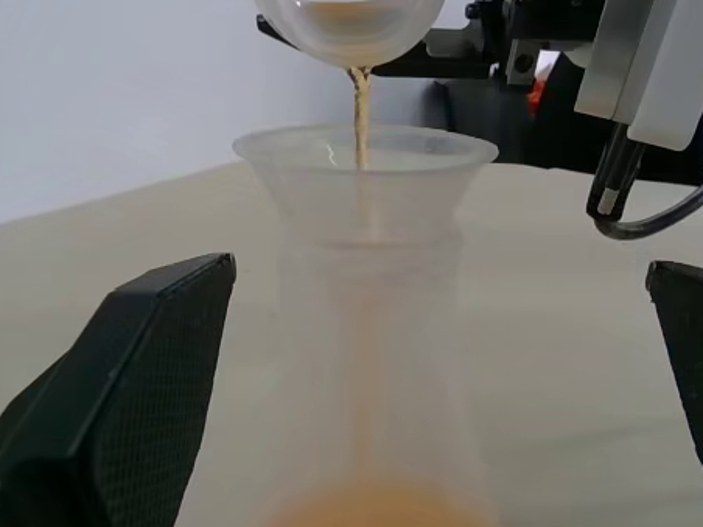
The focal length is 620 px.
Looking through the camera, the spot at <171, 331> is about 75 millimeters away.
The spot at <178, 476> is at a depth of 78 millimeters.
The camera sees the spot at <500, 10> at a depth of 181 millimeters.
